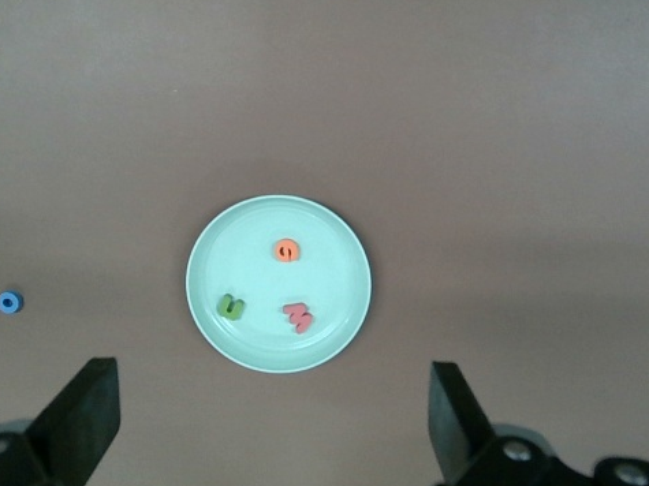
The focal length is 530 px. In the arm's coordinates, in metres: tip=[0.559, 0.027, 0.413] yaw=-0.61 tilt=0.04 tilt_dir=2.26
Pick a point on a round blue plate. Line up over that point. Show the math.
Round blue plate: at (232, 261)
Spot straight below the gripper: (316, 196)
Offset right in the image ≈ -0.092 m
Offset up in the image ≈ -0.071 m
Image right, in the arm's axes = (cos(yaw), sin(yaw)) = (cos(-0.61), sin(-0.61)) = (0.820, -0.573)
Image up, in the arm's axes = (-sin(yaw), cos(yaw)) = (0.573, 0.820)
Move = offset right × image right + offset up × image up = -0.092 × (0.820, -0.573) + (-0.071) × (0.573, 0.820) = (-0.116, -0.006) m
Target = tip + move = (0.559, 0.027) + (-0.116, -0.006) = (0.443, 0.021) m
Distance to move = √((-0.116)² + (-0.006)²) = 0.116 m
Lined up to begin with (within 0.02 m)? 0.116 ≥ 0.02, so no
